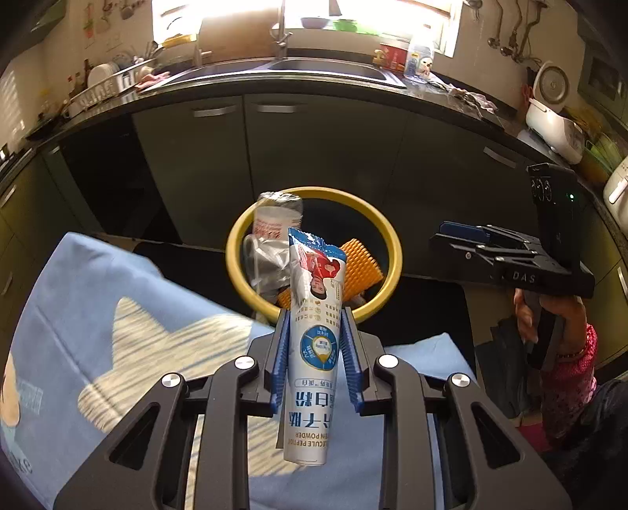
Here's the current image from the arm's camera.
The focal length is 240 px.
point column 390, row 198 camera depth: 67.7 cm
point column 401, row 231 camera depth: 78.5 cm
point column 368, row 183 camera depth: 64.7 cm
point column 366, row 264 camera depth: 31.5 cm
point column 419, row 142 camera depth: 51.3 cm
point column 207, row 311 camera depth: 20.3 cm
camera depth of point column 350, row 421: 15.2 cm
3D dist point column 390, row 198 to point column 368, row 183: 8.6 cm
